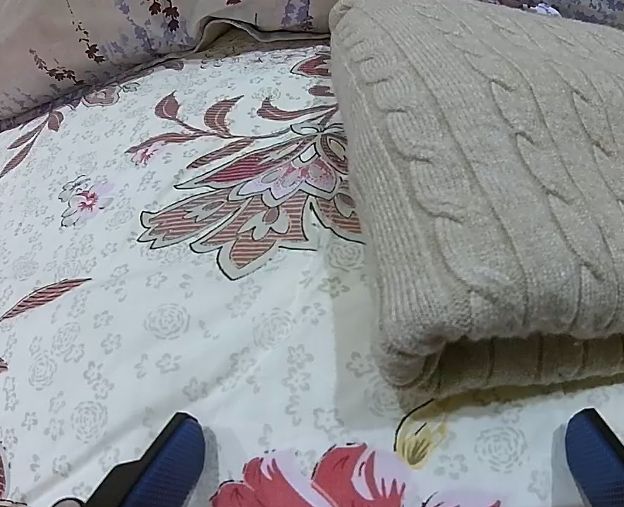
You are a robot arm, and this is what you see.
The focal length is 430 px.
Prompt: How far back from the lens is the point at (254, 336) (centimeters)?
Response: 13.9 cm

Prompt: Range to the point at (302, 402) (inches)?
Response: 4.8 in

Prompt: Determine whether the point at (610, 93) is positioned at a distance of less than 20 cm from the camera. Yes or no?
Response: Yes

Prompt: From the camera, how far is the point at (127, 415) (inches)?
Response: 4.9 in

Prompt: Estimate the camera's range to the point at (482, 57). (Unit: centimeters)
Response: 13.5 cm

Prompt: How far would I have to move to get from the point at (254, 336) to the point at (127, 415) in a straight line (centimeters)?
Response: 5.1 cm

